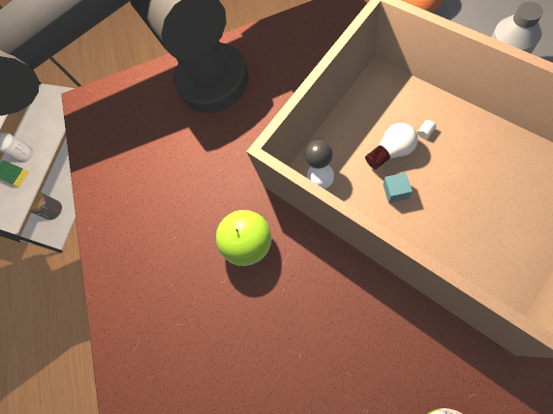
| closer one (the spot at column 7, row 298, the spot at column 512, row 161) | spot at column 512, row 161 |
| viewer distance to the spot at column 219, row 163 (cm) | 64.2 |
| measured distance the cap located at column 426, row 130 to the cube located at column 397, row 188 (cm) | 10.7 |
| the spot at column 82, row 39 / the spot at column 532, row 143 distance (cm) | 176.2 |
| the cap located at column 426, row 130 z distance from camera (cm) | 58.1 |
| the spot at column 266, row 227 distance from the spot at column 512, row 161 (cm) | 36.3 |
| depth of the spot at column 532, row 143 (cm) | 56.9 |
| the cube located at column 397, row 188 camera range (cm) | 54.8 |
